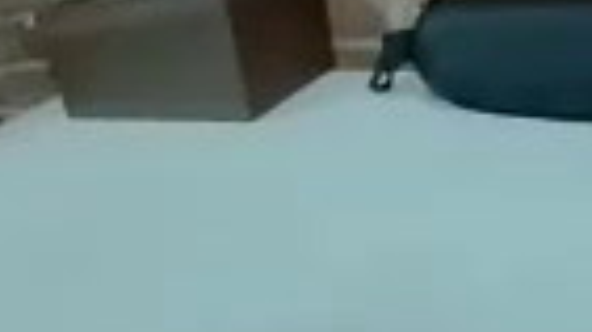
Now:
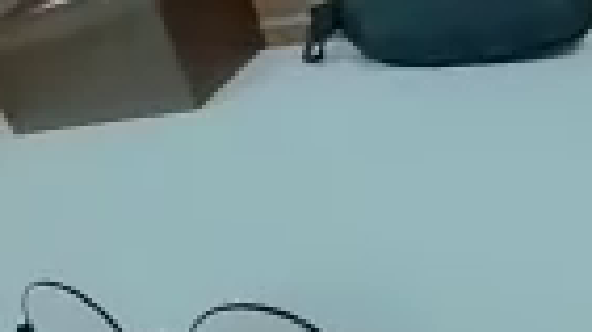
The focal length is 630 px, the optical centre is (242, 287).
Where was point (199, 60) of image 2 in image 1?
[262, 71]
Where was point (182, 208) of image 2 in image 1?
[214, 220]
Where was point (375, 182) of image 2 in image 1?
[419, 227]
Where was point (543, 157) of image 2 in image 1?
out of view
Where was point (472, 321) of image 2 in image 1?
out of view
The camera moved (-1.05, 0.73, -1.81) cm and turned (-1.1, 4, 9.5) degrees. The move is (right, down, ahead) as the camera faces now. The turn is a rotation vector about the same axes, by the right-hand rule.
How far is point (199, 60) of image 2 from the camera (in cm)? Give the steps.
Match in image 1: (262, 71)
Lens distortion: too large to triangulate
Depth by eye: about 43.5 cm
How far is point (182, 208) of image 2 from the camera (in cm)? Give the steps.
Match in image 1: (214, 220)
Lens distortion: small
Corrected for the turn = (214, 220) rotated by (1.1, -4, -9.5) degrees = (158, 217)
Disparity in x = 158 - 182 = -24 px
Pixels from centre = 158 - 242 = -84 px
Depth = (focal length * move right - pixels from centre * move ahead) / disparity = (630 * (-1.05) - (-84) * (-1.81)) / (-24) = (-661.5 - 152.04) / (-24) = -813.54 / (-24) = 33.9 cm
